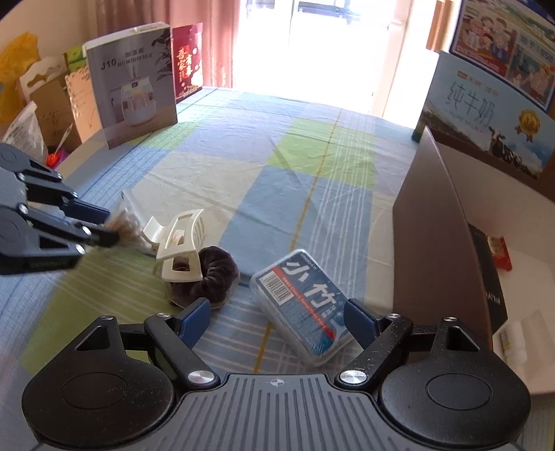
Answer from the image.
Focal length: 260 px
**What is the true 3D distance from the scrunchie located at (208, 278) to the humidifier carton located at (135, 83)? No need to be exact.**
about 33 cm

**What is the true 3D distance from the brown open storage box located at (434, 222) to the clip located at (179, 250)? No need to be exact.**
about 19 cm

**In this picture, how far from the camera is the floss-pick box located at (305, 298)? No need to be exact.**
about 19 cm

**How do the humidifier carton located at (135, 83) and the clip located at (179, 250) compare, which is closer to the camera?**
the clip

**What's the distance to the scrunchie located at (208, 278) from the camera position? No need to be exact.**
about 19 cm

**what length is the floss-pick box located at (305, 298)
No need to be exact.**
about 8 cm

